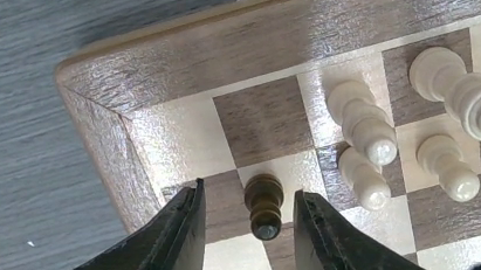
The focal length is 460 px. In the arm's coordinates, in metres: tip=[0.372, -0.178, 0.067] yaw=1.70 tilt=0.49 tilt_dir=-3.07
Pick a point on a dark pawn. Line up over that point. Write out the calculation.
Dark pawn: at (265, 194)
Where the gripper would land: (250, 165)
Offset right in the image ≈ 0.005 m
Offset up in the image ≈ -0.007 m
Image right, in the arm's axes = (cos(yaw), sin(yaw)) = (cos(1.70), sin(1.70)) = (-0.129, 0.992)
Image up, in the arm's axes = (-sin(yaw), cos(yaw)) = (-0.992, -0.129)
Move = offset right × image right + offset up × image up = 0.005 × (-0.129, 0.992) + (-0.007) × (-0.992, -0.129) = (0.006, 0.006) m
Goal = tip + move = (0.372, -0.178) + (0.006, 0.006) = (0.378, -0.172) m
Distance to move = √(0.006² + 0.006²) = 0.008 m
Lined up to begin with (within 0.02 m)? 0.008 < 0.02, so yes
